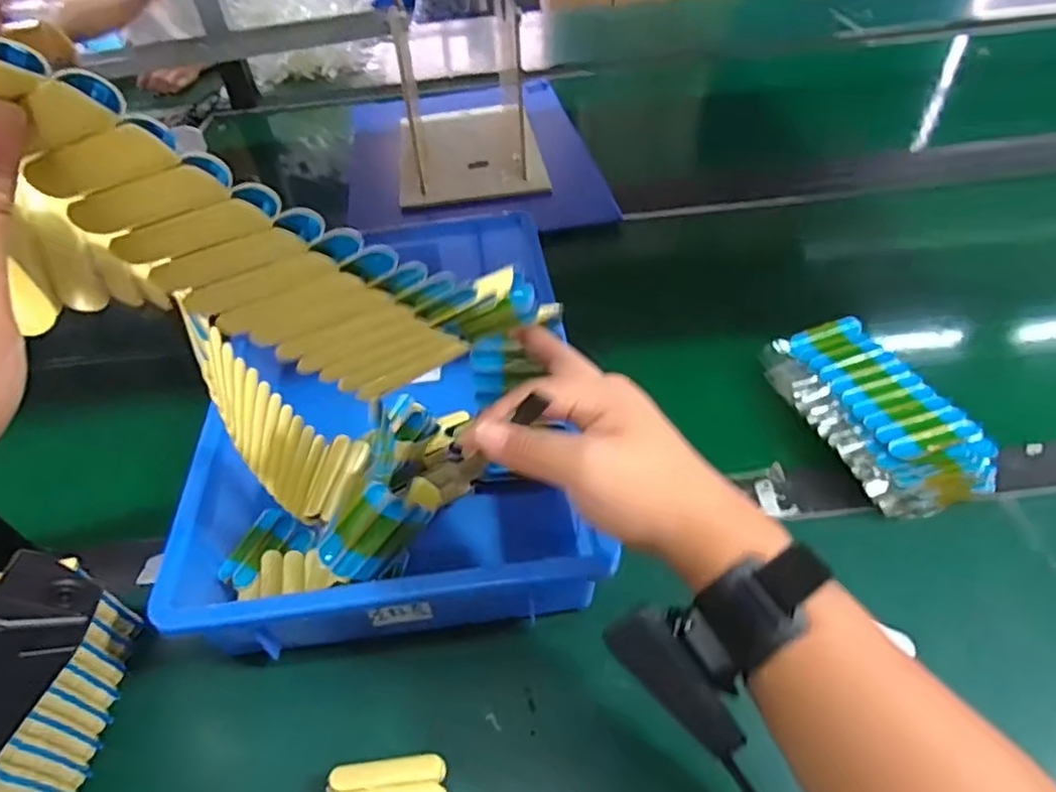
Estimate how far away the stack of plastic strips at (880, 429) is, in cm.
52.3
